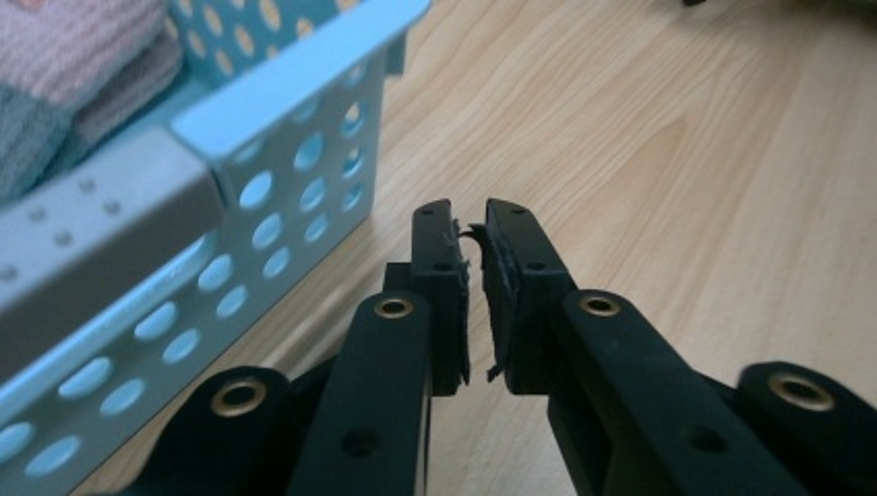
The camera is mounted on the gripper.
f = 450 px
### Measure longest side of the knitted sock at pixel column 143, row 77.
6.0 centimeters

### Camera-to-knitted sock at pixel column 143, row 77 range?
16.2 centimeters

